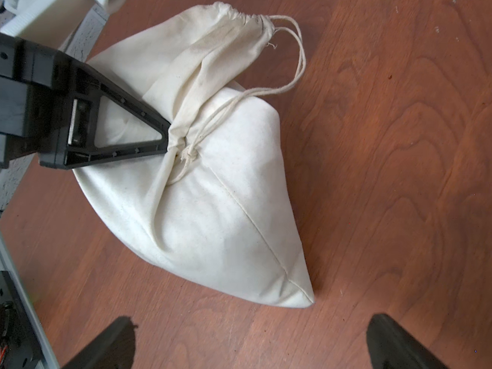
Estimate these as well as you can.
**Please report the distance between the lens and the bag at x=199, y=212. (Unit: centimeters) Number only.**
17.0

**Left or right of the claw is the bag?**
left

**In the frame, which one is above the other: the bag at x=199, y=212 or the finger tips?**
the bag at x=199, y=212

